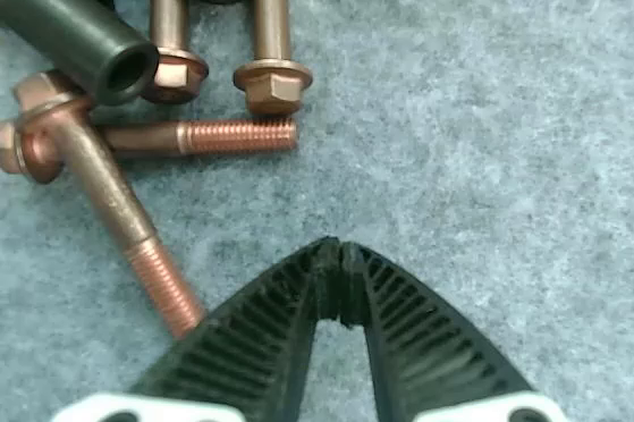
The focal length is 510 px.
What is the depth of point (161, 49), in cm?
13.3
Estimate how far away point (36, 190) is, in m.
0.14
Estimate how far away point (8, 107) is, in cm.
14.3
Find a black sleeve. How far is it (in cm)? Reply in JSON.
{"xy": [70, 26], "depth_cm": 11.4}
